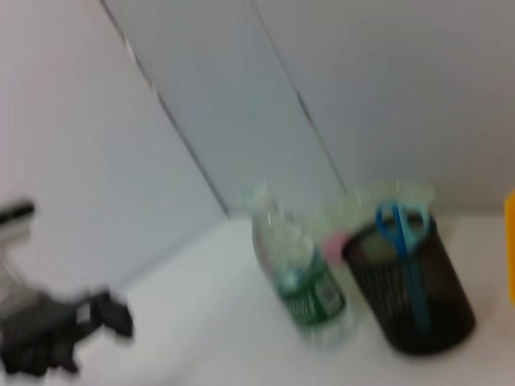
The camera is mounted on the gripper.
Operator: How distant is the scissors at pixel (405, 237) from the bottle at pixel (292, 261)?
Robot: That's roughly 4 in.
Operator: Is the bottle more than 1 in in width? (Y/N)
Robot: Y.
Operator: longest dimension the bottle
Robot: I'd put the bottle at 7 in.
